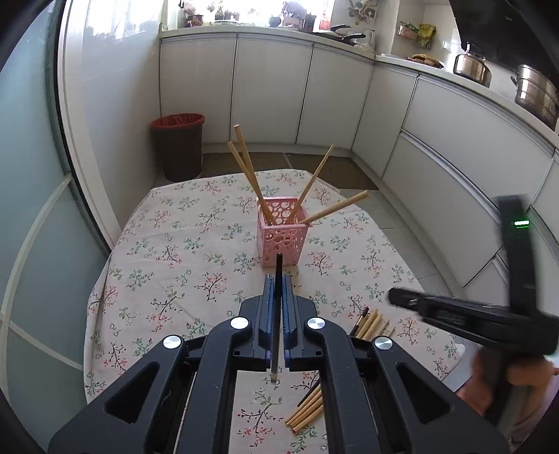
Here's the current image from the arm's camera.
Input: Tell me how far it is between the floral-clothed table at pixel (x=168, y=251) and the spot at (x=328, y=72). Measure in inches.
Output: 46.8
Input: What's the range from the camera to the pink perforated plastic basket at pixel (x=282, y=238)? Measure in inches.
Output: 13.0
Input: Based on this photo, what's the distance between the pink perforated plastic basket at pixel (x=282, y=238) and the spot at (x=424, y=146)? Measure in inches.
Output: 33.7
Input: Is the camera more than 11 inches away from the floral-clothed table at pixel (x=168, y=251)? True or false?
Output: True
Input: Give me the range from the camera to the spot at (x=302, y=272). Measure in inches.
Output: 15.0
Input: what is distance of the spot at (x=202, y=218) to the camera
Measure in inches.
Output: 17.5
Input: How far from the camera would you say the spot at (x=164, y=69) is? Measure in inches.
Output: 29.7
